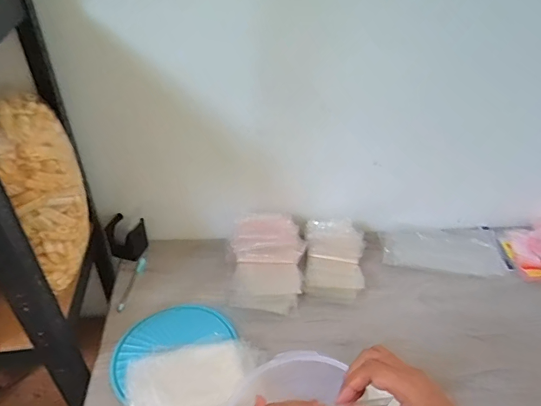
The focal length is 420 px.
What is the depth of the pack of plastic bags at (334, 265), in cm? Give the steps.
Edges: (335, 219), (335, 300)
True size ≈ 17.6 cm
Size in pixels = 300 − 219 = 81 px
Depth = focal length × true size ÷ size in pixels = 420 × 17.6 ÷ 81 = 91.3 cm
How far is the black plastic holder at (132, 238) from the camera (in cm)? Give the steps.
Edges: (121, 213), (121, 259)
True size ≈ 9.7 cm
Size in pixels = 259 − 213 = 46 px
Depth = focal length × true size ÷ size in pixels = 420 × 9.7 ÷ 46 = 88.6 cm
